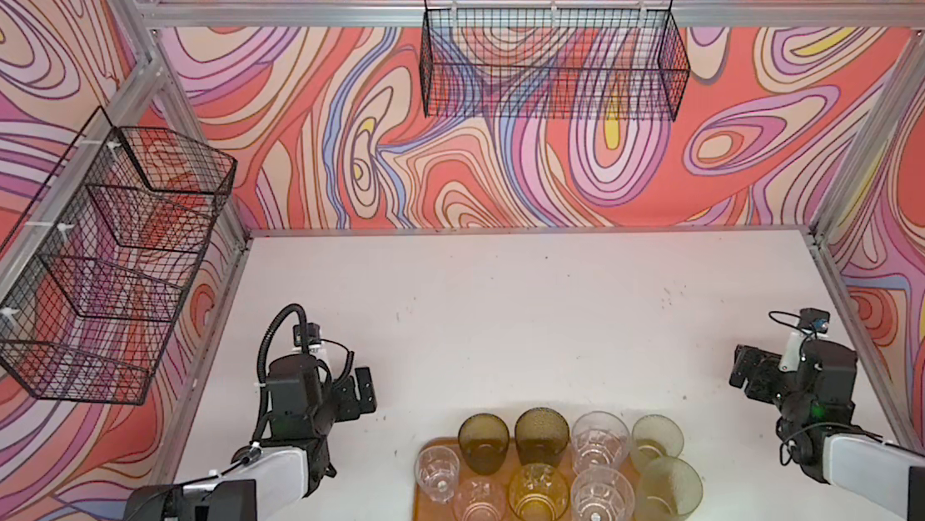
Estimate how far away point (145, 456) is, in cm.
95.9
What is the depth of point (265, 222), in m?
1.251
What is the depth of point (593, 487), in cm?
83.2
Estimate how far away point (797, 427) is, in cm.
72.9
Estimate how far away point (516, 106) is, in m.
1.071
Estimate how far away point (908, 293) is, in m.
1.011
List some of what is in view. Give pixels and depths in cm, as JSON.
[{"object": "yellow glass", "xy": [539, 494], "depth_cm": 87.9}, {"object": "tall pale green glass", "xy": [668, 491], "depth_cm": 87.6}]
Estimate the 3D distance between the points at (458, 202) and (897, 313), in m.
0.815
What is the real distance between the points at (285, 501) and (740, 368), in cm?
62.5
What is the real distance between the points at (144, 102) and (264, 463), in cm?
61.1
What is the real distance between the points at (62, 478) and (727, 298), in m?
1.063
